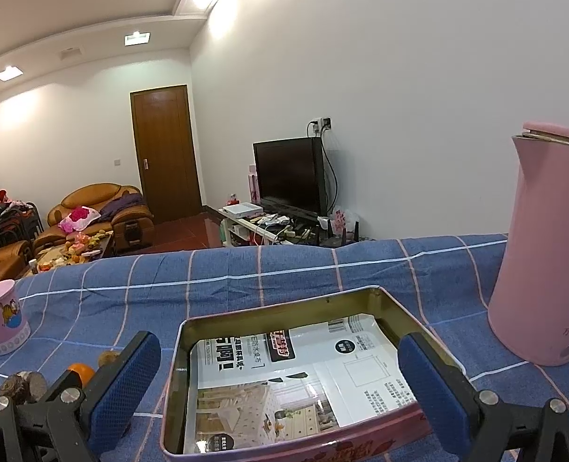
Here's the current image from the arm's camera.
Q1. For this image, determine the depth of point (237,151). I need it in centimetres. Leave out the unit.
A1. 289.4

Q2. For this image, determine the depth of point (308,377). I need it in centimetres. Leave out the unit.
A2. 22.6

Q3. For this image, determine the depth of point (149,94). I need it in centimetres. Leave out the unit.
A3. 365.4

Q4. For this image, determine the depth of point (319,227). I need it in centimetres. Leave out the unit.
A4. 154.7

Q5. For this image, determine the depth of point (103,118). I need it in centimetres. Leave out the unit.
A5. 337.1

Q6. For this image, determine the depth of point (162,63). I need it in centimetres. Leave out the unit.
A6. 363.6

